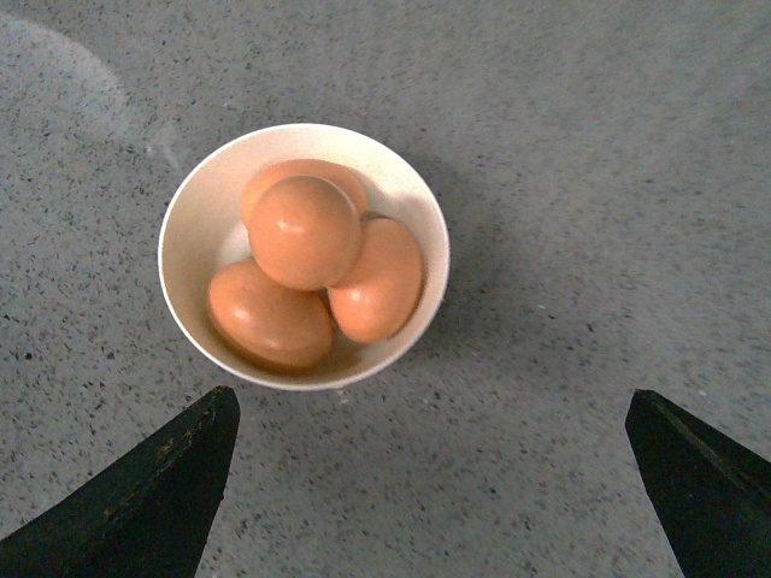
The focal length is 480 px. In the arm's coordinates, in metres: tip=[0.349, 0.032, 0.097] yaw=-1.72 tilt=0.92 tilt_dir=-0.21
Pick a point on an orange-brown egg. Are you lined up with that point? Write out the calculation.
Orange-brown egg: at (274, 324)
Where the gripper would land if lowered straight down: (380, 450)
Gap right in the picture ≈ -0.046 m
Gap up in the picture ≈ 0.044 m
Picture right, in the arm's axes = (cos(yaw), sin(yaw)) = (cos(-1.72), sin(-1.72)) = (-0.149, -0.989)
Picture up, in the arm's axes = (-sin(yaw), cos(yaw)) = (0.989, -0.149)
Move = gap right × picture right + gap up × picture up = -0.046 × (-0.149, -0.989) + 0.044 × (0.989, -0.149) = (0.050, 0.039) m
New position = tip + move = (0.349, 0.032) + (0.050, 0.039) = (0.399, 0.071) m
Distance to move = √(0.050² + 0.039²) = 0.063 m
Lined up (within 0.02 m)? 0.063 ≥ 0.02, so no
